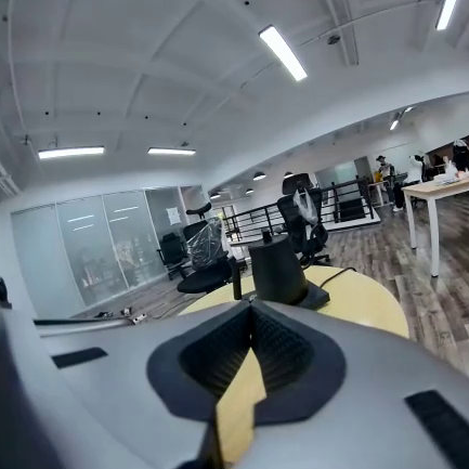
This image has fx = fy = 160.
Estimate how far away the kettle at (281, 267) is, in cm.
38.0
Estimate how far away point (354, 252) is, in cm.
209.8
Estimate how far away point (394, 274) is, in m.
1.262
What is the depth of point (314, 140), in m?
3.398
